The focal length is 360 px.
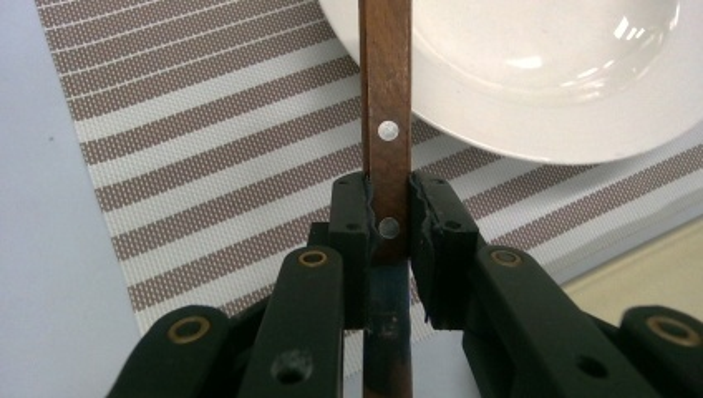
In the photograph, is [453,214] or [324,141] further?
[324,141]

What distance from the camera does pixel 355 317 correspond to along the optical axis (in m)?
0.079

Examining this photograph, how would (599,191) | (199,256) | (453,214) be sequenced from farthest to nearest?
(599,191), (199,256), (453,214)

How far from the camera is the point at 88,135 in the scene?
0.164 m

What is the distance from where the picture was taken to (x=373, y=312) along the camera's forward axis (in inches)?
3.80

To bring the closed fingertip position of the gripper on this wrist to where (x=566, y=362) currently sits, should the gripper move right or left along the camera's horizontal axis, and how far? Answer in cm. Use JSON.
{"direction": "right", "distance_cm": 1.9}

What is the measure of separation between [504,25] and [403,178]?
0.145 m

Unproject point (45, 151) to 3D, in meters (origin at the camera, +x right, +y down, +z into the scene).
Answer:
(-0.138, -0.021, 0.161)

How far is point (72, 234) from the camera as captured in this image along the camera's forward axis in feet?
0.508

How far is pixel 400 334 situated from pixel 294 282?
44 mm

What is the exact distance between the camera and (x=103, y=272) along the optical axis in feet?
0.502

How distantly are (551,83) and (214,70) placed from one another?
6.64 inches

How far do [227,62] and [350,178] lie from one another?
117 millimetres

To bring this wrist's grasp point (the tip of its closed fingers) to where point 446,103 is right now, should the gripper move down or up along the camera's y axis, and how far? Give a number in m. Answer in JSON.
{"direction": "up", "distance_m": 0.041}

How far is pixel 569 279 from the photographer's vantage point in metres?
0.171

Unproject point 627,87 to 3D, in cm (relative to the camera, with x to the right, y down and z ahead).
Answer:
(12.9, -5.2, 16.7)

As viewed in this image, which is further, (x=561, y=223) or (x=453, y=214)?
(x=561, y=223)

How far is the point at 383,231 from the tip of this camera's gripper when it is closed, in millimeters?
15

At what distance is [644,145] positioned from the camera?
0.149 metres

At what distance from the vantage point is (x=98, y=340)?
148mm

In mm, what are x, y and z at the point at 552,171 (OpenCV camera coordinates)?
(102, -14, 181)

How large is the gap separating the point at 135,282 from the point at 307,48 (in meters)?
0.136

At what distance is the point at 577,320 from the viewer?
0.055 meters

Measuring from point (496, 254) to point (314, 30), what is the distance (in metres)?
0.156

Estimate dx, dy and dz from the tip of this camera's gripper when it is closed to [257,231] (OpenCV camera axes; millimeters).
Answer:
(-52, 13, 51)

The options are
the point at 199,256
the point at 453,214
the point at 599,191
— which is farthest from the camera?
the point at 599,191

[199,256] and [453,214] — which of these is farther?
[199,256]
